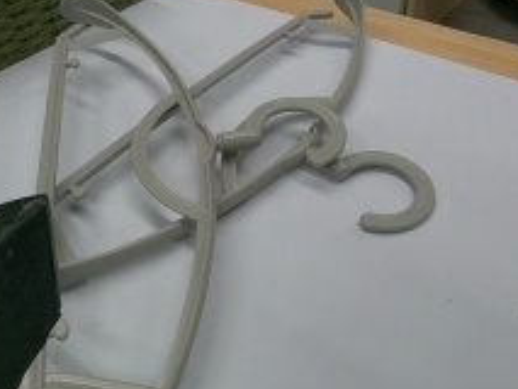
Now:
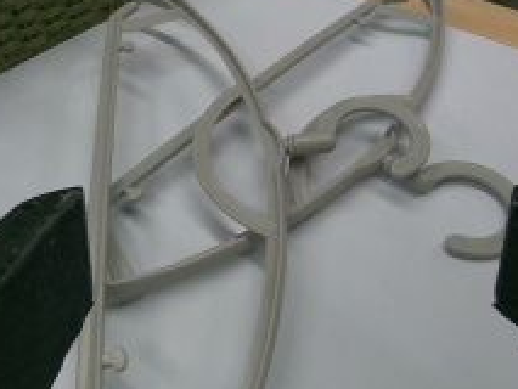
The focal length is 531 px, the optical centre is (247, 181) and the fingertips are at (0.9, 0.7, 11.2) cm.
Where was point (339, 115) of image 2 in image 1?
[265, 114]
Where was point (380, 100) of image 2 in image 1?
[303, 101]
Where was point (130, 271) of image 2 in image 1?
[73, 257]
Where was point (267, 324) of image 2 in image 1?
[195, 293]
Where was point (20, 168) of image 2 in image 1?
out of view
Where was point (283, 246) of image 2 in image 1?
[211, 228]
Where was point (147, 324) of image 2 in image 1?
[90, 304]
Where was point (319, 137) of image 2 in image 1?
[246, 133]
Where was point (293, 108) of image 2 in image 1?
[227, 113]
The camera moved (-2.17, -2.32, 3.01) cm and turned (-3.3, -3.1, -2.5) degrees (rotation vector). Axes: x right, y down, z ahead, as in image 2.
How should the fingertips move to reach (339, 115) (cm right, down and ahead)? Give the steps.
Same point in image 1: (265, 114)
Lens distortion: small
Without the rotation = (265, 114) rotated by (3.3, 3.1, 2.5) degrees = (298, 84)
Parallax in x = 298 − 339 = -41 px
Pixels from centre = 298 − 247 = 51 px
Depth = (focal length × move right − pixels from centre × move ahead) ÷ parallax = (531 × (-2.17) − 51 × 3.01) ÷ (-41) = (-1152.27 − 153.51) ÷ (-41) = -1305.78 ÷ (-41) = 31.8 cm
Right of the camera = (x − centre x) × depth ÷ focal length = (339 − 247) × 31.8 ÷ 531 = 5.5 cm
Down from the camera = (y − centre y) × depth ÷ focal length = (115 − 181) × 31.8 ÷ 531 = -4.0 cm
Offset = (right, down, depth) − fingertips = (5.5, -4.0, 31.8) − (0.9, 0.7, 11.2) = (4.6, -4.7, 20.6) cm
Would closing now pinch that exact spot? no
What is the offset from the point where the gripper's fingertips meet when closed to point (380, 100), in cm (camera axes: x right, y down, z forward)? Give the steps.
Same point in image 1: (303, 101)
Lens distortion: small
Without the rotation = (303, 101) rotated by (3.3, 3.1, 2.5) degrees = (337, 72)
Parallax in x = 337 − 380 = -43 px
Pixels from centre = 337 − 247 = 90 px
Depth = (focal length × move right − pixels from centre × move ahead) ÷ parallax = (531 × (-2.17) − 90 × 3.01) ÷ (-43) = (-1152.27 − 270.9) ÷ (-43) = -1423.17 ÷ (-43) = 33.1 cm
Right of the camera = (x − centre x) × depth ÷ focal length = (380 − 247) × 33.1 ÷ 531 = 8.3 cm
Down from the camera = (y − centre y) × depth ÷ focal length = (100 − 181) × 33.1 ÷ 531 = -5.0 cm
Offset = (right, down, depth) − fingertips = (8.3, -5.0, 33.1) − (0.9, 0.7, 11.2) = (7.4, -5.7, 21.9) cm
Would closing now pinch that exact spot? no
